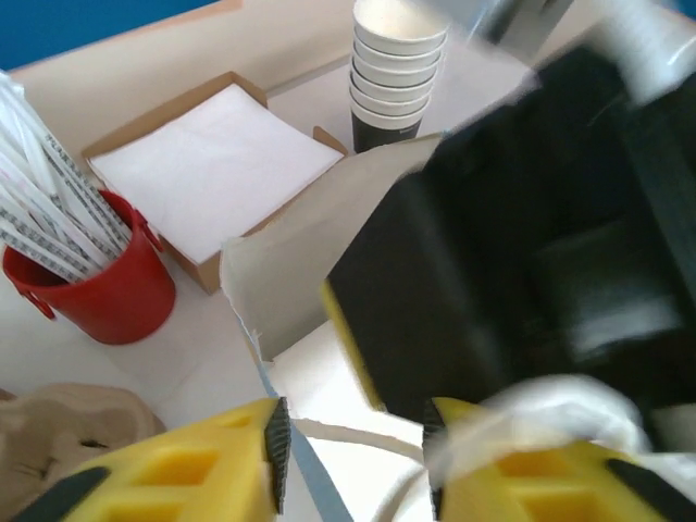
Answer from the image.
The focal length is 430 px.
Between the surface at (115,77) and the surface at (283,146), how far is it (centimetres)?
20.1 cm
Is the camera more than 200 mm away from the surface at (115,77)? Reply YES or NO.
YES
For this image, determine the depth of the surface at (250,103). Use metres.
0.529 m
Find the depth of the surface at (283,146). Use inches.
19.4 in
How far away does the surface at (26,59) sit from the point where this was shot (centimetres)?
41.1 cm
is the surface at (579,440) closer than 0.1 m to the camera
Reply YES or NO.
YES
